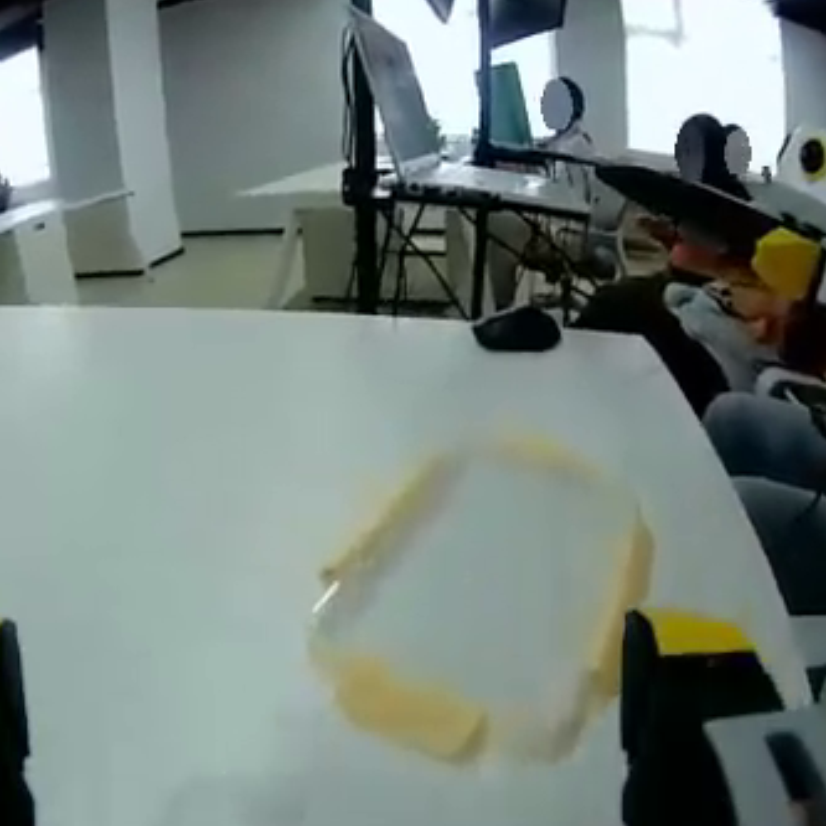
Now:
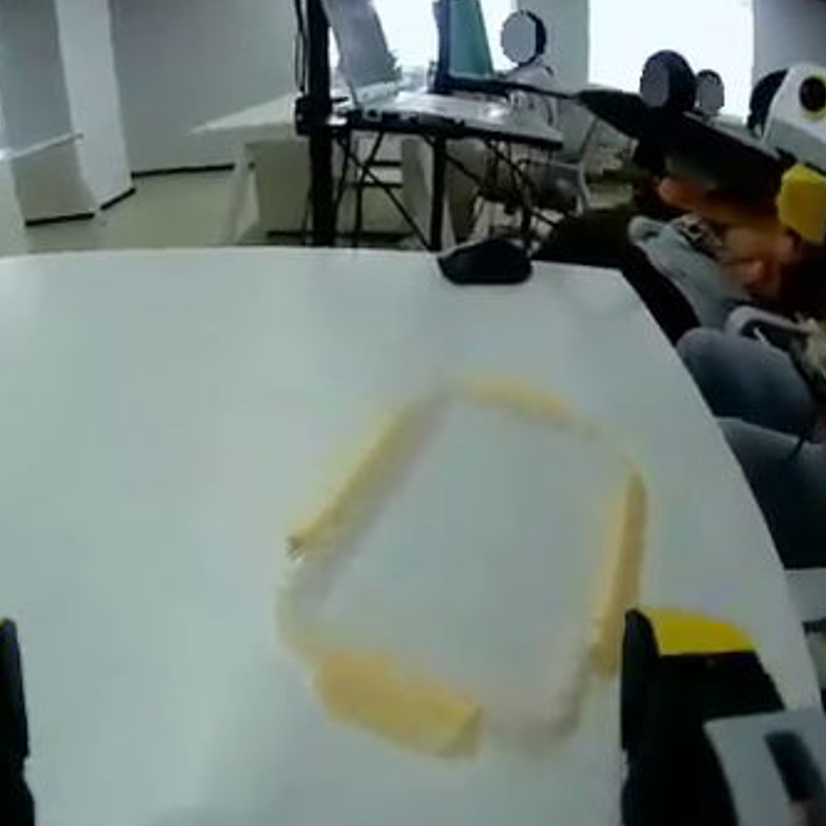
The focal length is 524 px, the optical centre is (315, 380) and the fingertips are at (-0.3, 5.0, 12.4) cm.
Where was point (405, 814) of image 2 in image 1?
[412, 812]
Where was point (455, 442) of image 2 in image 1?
[478, 493]
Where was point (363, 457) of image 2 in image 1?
[392, 503]
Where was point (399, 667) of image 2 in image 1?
[415, 683]
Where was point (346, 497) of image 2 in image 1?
[373, 537]
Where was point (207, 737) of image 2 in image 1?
[230, 742]
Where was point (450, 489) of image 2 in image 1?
[471, 533]
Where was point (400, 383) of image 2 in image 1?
[431, 440]
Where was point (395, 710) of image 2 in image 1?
[408, 720]
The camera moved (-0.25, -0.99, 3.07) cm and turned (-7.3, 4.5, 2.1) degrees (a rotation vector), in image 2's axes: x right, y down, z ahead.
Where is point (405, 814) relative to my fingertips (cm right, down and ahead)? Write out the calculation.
Match in image 1: (412, 812)
Lens distortion: large, but it mostly cancels out here
Corrected for the turn = (412, 812) rotated by (7.3, -4.5, -2.1) degrees = (376, 703)
Disparity in y = 703 − 814 = -111 px
Pixels from centre = 703 − 380 = 323 px
Depth = (focal length × move down − pixels from centre × move ahead) ÷ disparity = (524 × (-0.99) − 323 × 3.07) ÷ (-111) = (-518.76 − 991.61) ÷ (-111) = -1510.37 ÷ (-111) = 13.6 cm
Right of the camera ≈ 3.2 cm
Down from the camera ≈ 15.5 cm
From the fingertips = (right, down, depth) − fingertips = (3.2, 15.5, 13.6) − (-0.3, 5.0, 12.4) = (3.5, 10.5, 1.2) cm
Is that point where the fingertips would close? no
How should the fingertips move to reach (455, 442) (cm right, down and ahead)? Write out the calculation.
Match in image 1: (478, 493)
Lens distortion: too large to triangulate
Depth ≈ 30.4 cm
Right of the camera ≈ 8.4 cm
Down from the camera ≈ 3.7 cm
From the fingertips = (right, down, depth) − fingertips = (8.4, 3.7, 30.4) − (-0.3, 5.0, 12.4) = (8.7, -1.3, 18.0) cm
Is that point where the fingertips would close? no
